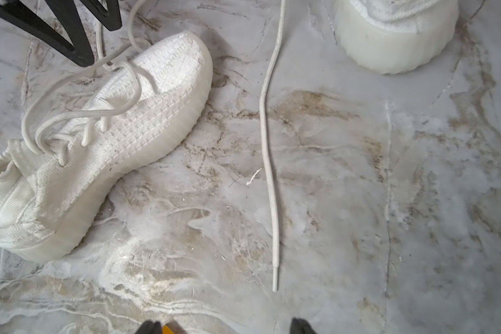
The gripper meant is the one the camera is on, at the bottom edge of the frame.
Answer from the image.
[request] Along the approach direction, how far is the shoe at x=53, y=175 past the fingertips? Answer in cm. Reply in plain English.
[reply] Looking down the gripper's axis, the fingertips are behind the shoe at x=53, y=175 by 11.9 centimetres.
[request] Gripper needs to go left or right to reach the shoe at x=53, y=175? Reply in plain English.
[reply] Relative to my fingers, the shoe at x=53, y=175 is on my left.
